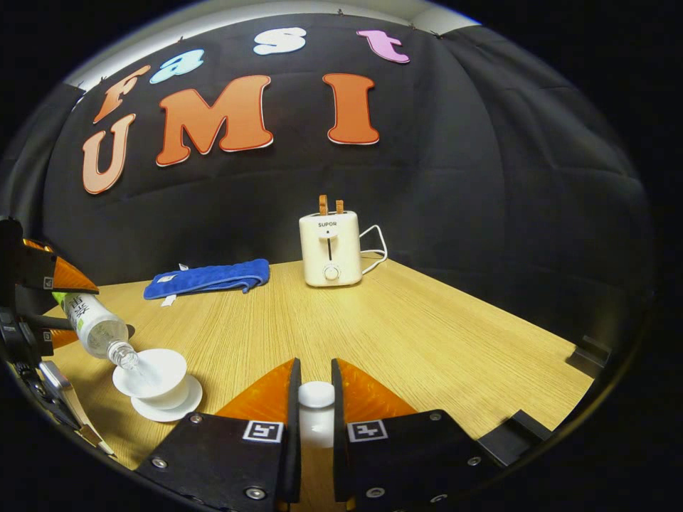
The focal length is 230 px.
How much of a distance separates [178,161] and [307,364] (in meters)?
0.694

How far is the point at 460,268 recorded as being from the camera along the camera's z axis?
2.195ft

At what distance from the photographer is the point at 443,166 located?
61.7cm

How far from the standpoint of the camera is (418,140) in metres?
0.639

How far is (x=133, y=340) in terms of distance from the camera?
0.231 metres

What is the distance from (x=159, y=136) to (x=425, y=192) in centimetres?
87.8

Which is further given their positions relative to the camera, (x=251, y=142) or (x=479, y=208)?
(x=479, y=208)

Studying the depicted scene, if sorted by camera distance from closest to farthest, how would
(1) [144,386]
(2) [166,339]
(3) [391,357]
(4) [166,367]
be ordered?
(1) [144,386], (4) [166,367], (3) [391,357], (2) [166,339]

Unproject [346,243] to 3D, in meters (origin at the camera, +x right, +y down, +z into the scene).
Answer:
(0.011, -0.028, 0.455)

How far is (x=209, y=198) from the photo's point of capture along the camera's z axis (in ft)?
1.850

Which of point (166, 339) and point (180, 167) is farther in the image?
point (180, 167)

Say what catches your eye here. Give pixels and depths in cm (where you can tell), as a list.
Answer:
- cream toaster (331, 249): 45.4 cm
- wooden table (425, 341): 25.5 cm
- folded blue towel (208, 279): 49.1 cm
- bottle (94, 328)
- white teacup lid (316, 397)

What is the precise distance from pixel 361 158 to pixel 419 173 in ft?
0.652

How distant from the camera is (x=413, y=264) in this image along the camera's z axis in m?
0.762

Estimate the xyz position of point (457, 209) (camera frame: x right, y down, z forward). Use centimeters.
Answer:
(36.7, -16.4, 63.3)

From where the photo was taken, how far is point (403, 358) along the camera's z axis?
0.227 meters

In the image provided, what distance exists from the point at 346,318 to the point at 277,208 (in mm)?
440

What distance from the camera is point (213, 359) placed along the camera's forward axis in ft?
0.743
